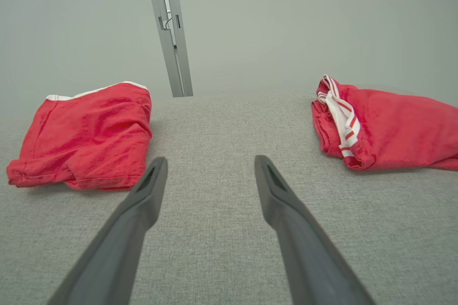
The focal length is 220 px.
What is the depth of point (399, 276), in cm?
15.4
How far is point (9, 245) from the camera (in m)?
0.211
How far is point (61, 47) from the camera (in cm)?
73.0
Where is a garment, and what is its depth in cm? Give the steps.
Pixel: (92, 128)
Endpoints: (25, 136), (151, 136)
Size in the image = 151 − 25 = 126 px
Actual size ≈ 16.4 cm
Depth = focal length × actual size / size in the image = 220 × 16.4 / 126 = 28.6 cm
